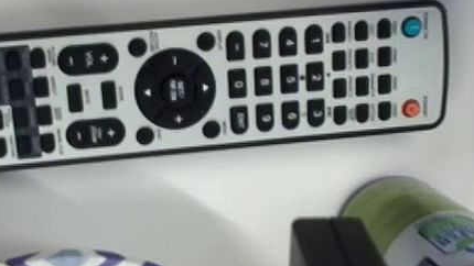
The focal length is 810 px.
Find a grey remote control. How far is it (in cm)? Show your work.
Location: (140, 89)
Endpoints: (166, 20), (178, 152)
Size in pixels = sqrt((178 - 166)**2 + (152 - 20)**2) = 133 px
Physical size ~ 5.0 cm
Depth = focal length * physical size / size in pixels = 810 * 5.0 / 133 = 30.5 cm
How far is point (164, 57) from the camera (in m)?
0.306
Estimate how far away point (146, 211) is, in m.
0.333
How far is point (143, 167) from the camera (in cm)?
32.8
